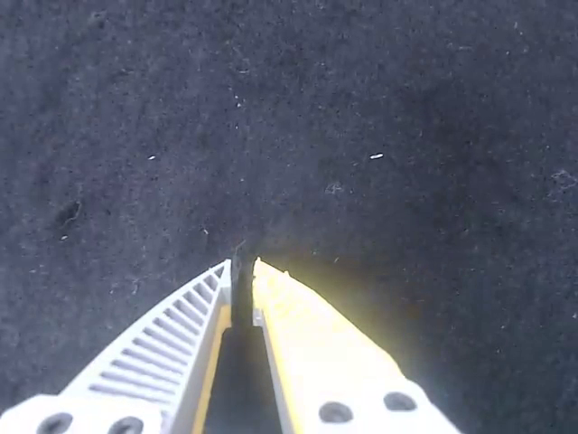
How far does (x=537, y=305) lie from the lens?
14.6 cm

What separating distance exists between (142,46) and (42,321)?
96 millimetres

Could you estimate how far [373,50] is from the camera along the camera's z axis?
0.15 m

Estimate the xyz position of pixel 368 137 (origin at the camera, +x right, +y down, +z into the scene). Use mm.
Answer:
(32, -26, 146)

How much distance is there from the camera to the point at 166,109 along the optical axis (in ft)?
0.46

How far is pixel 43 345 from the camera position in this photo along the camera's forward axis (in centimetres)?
13.0

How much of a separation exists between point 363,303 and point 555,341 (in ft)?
0.24

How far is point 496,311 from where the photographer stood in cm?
14.3

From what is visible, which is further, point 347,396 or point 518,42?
point 518,42

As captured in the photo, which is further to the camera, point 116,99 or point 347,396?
point 116,99

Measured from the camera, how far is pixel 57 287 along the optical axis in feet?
0.43

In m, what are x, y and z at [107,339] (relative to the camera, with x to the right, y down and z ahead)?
(-0.055, 0.041, 0.132)

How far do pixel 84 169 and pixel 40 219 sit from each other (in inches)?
0.83

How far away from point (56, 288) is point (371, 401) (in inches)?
4.14

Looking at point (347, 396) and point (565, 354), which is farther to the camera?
point (565, 354)

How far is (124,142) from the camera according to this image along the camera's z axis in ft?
0.45

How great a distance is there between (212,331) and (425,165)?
0.09 metres

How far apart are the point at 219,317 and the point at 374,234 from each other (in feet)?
0.20

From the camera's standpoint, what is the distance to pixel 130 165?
5.37 inches

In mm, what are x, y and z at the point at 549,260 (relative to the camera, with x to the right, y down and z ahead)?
(97, 18, 148)

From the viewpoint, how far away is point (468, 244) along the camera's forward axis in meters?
0.15
